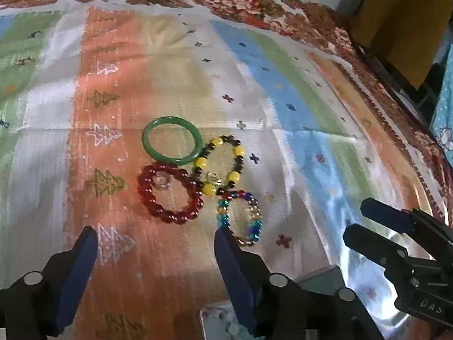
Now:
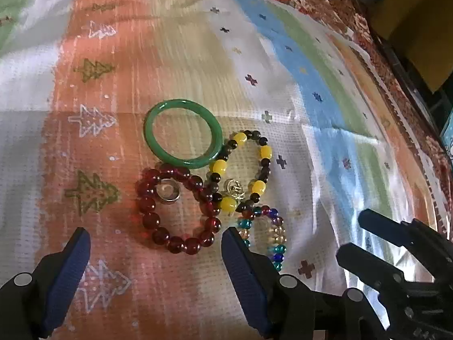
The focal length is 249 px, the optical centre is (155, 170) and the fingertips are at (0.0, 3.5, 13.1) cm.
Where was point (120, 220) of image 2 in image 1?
[126, 200]
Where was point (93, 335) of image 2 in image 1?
[105, 284]
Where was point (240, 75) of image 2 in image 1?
[218, 95]
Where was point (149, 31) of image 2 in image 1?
[143, 67]
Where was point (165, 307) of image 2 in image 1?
[162, 262]
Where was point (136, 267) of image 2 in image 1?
[139, 232]
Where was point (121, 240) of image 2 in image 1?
[127, 213]
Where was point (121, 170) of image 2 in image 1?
[126, 167]
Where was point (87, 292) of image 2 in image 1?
[102, 250]
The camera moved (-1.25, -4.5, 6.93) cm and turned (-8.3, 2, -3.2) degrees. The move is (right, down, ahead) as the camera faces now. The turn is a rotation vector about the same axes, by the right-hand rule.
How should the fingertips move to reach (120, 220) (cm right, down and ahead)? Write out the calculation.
Same point in image 1: (126, 200)
Lens distortion: small
Without the rotation = (126, 200) rotated by (8.3, -2, 3.2) degrees = (117, 162)
Disparity in y = 162 − 220 = -58 px
Pixels from centre = 162 − 170 = -8 px
Depth = (focal length × move down − pixels from centre × move ahead) / disparity = (249 × (-4.5) − (-8) × 6.93) / (-58) = (-1120.5 − (-55.44)) / (-58) = -1065.06 / (-58) = 18.4 cm
Right of the camera = (x − centre x) × depth / focal length = (120 − 155) × 18.4 / 249 = -2.6 cm
Down from the camera = (y − centre y) × depth / focal length = (220 − 170) × 18.4 / 249 = 3.7 cm
Offset = (right, down, depth) − fingertips = (-2.6, 3.7, 18.4) − (0.0, 3.5, 13.1) = (-2.6, 0.2, 5.3) cm
Between the fingers? no
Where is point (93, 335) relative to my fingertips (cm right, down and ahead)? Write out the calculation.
Same point in image 1: (105, 284)
Lens distortion: too large to triangulate
Depth by eye ≈ 13.7 cm
Right of the camera ≈ -4.2 cm
Down from the camera ≈ 11.1 cm
Offset = (right, down, depth) − fingertips = (-4.2, 11.1, 13.7) − (0.0, 3.5, 13.1) = (-4.2, 7.6, 0.6) cm
Between the fingers? no
